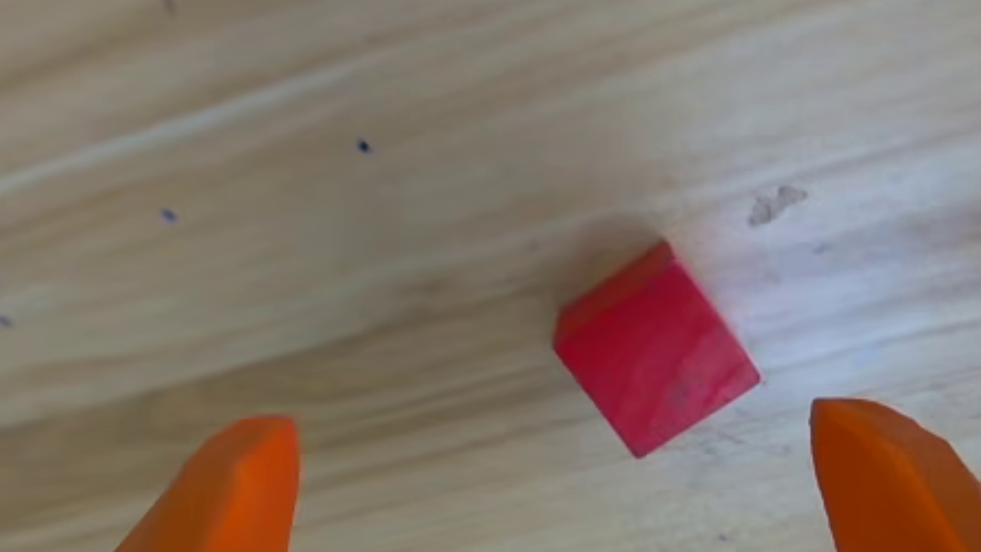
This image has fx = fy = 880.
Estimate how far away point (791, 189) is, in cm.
25.1
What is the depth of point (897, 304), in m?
0.257
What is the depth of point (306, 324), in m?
0.279
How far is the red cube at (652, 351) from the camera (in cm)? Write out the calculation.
Real size ~ 4.0 cm
Endpoints: (589, 396), (714, 308)
Size in the image = sqrt((714 - 589)**2 + (396 - 308)**2) = 153 px
Distance from the camera = focal length * real size / size in the image = 880 * 4.0 / 153 = 23.0 cm
